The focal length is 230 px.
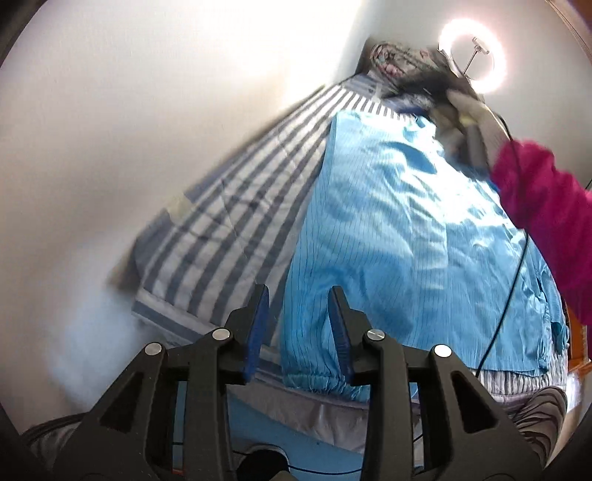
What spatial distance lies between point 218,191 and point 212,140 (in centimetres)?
7.5

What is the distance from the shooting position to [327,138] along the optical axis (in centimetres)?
39.9

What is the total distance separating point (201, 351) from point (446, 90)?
0.270 m

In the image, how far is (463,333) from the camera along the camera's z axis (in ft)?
0.658

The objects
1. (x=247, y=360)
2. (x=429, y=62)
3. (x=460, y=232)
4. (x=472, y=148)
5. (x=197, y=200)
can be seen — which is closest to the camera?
(x=247, y=360)

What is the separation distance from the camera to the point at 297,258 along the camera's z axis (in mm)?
213

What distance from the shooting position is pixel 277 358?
17.1 cm

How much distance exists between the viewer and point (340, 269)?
0.213 meters

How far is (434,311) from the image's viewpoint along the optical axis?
0.695 feet

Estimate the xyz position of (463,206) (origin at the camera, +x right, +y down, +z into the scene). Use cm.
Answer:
(32.6, -5.7, 36.3)

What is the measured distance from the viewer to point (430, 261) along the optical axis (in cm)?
25.1

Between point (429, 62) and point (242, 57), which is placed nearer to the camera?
point (242, 57)

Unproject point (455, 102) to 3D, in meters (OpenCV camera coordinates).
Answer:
(0.147, -0.123, 0.147)

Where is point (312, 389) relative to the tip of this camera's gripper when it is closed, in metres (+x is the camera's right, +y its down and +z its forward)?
(0.012, 0.087, 0.022)

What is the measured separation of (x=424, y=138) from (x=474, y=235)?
1.107 feet

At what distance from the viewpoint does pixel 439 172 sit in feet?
1.367

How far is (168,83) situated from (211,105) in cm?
8.4

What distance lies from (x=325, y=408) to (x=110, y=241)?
49.0cm

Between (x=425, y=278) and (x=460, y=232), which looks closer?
(x=425, y=278)

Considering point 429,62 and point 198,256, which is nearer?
point 198,256

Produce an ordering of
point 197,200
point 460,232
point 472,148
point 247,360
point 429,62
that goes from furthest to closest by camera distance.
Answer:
point 429,62
point 460,232
point 197,200
point 472,148
point 247,360

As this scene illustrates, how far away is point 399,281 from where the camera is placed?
0.719ft

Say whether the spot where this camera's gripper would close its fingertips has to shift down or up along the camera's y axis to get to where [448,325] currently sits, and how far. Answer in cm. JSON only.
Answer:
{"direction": "down", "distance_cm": 6.8}

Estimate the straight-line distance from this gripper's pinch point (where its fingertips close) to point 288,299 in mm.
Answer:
65

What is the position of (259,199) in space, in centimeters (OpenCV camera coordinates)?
(-4.7, -4.4, 27.9)

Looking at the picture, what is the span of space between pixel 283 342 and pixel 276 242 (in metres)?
0.110

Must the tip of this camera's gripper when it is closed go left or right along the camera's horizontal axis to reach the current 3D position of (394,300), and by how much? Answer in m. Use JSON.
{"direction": "right", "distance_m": 0.095}
